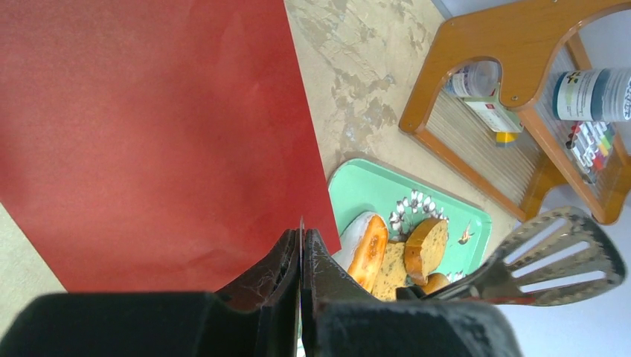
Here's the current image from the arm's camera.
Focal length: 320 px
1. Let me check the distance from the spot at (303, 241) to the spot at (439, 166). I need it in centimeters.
48.5 cm
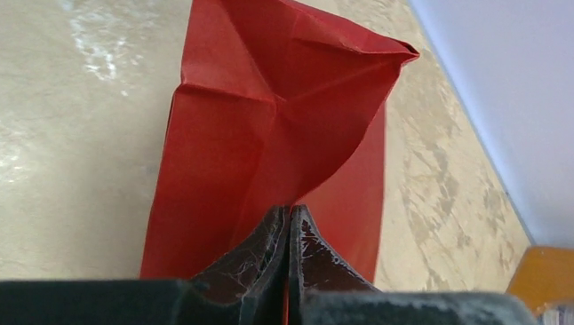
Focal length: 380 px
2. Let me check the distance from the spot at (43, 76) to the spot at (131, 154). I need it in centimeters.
7.3 cm
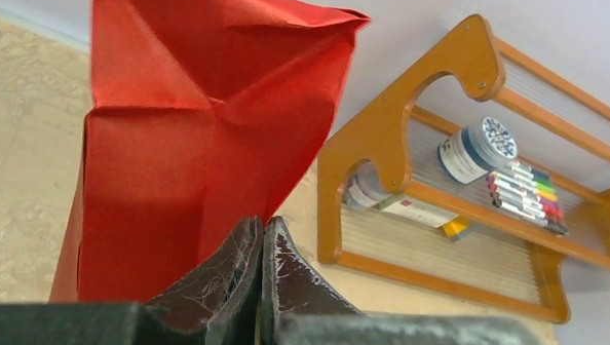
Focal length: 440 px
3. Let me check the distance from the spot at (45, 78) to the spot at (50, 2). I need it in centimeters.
9.7 cm
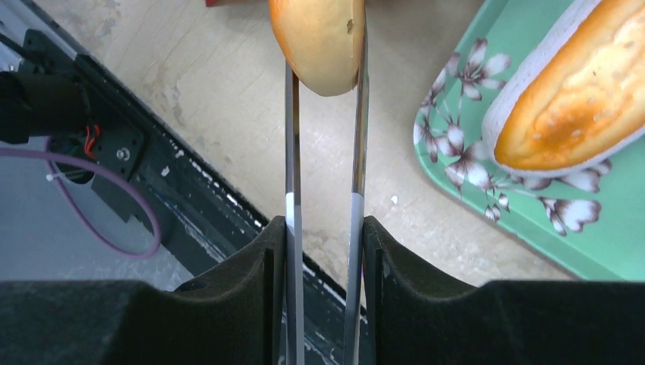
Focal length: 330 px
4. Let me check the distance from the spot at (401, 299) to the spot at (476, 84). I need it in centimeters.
19.8 cm
